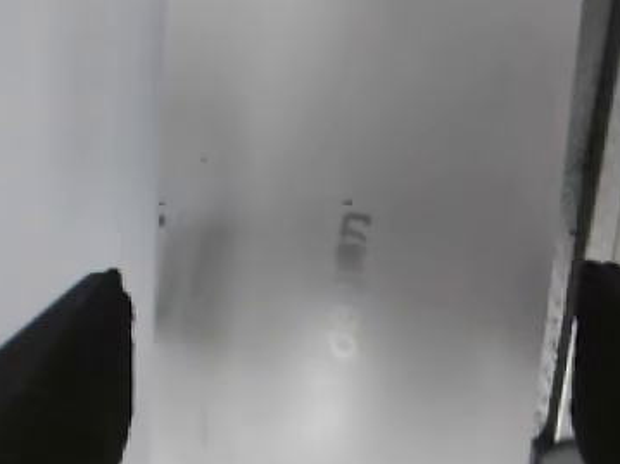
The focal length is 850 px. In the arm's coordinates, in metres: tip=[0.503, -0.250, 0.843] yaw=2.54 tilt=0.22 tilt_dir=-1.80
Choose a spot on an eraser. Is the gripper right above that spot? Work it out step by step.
Eraser: pixel (370, 197)
Going straight down, the gripper lands at: (354, 282)
Offset right in the picture: about 0.003 m
Offset up in the picture: about 0.014 m
Picture right, in the arm's axes = (cos(yaw), sin(yaw)) = (cos(2.54), sin(2.54)) = (-0.824, 0.566)
Picture up, in the arm's axes = (-sin(yaw), cos(yaw)) = (-0.566, -0.824)
Move = offset right * picture right + offset up * picture up = 0.003 * (-0.824, 0.566) + 0.014 * (-0.566, -0.824) = (-0.010, -0.010) m
New position = tip + move = (0.503, -0.250) + (-0.010, -0.010) = (0.493, -0.260) m
Distance to move = sqrt((-0.010)^2 + (-0.010)^2) = 0.014 m
Lined up (within 0.02 m)? 0.014 < 0.02, so yes
